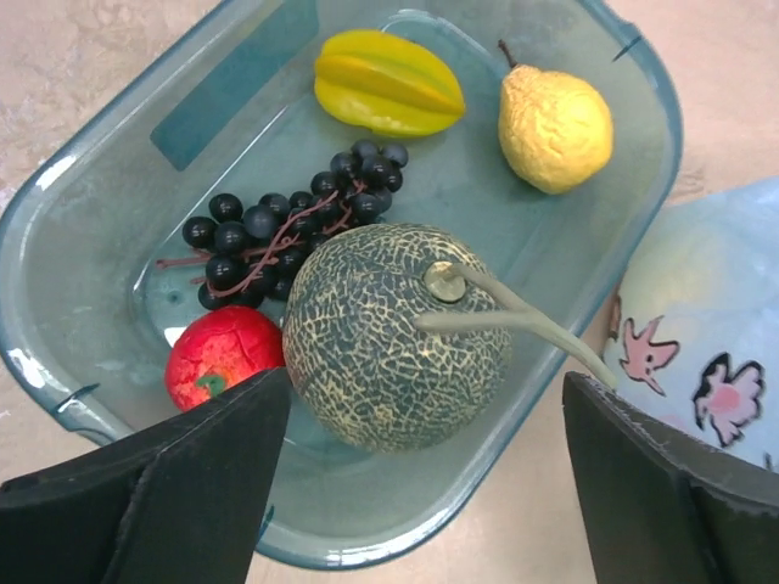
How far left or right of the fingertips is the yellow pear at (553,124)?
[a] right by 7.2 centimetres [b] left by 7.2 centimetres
[a]
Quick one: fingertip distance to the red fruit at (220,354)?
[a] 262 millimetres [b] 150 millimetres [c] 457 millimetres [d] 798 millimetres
[b]
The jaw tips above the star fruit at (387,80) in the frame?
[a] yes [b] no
[b]
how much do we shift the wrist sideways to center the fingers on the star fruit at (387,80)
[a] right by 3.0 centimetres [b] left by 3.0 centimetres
[b]
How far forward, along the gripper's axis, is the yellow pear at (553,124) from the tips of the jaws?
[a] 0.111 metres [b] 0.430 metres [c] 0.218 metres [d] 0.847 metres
[c]
